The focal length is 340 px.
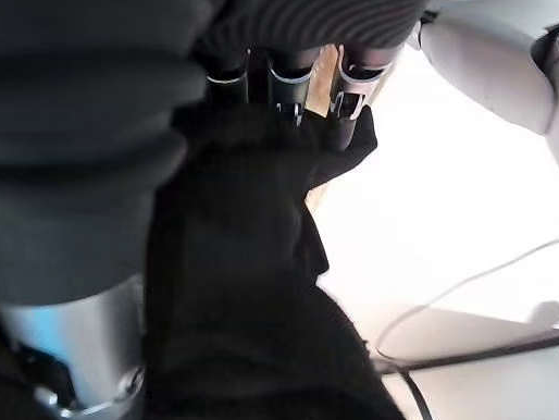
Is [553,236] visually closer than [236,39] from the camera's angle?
No

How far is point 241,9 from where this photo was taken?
77mm

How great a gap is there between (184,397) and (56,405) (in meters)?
0.033

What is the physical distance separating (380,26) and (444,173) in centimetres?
69.3

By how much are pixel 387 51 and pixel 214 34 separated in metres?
0.062

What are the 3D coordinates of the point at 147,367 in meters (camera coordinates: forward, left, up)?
(0.086, 0.035, -0.042)

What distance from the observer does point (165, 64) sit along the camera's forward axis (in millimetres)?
56

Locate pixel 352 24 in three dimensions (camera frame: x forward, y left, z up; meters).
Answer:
(0.095, -0.018, 0.047)

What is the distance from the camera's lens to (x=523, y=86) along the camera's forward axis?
27.9cm

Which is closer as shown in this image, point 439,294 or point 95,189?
point 95,189

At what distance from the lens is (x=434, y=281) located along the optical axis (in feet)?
2.873

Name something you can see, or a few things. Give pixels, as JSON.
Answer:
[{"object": "black cloth", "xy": [246, 292]}]

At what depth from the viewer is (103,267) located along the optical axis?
7.0cm

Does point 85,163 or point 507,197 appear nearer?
point 85,163

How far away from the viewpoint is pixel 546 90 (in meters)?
0.260

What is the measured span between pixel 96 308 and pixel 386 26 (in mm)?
99

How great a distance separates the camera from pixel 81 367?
0.076 m

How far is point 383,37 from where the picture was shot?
3.85 inches
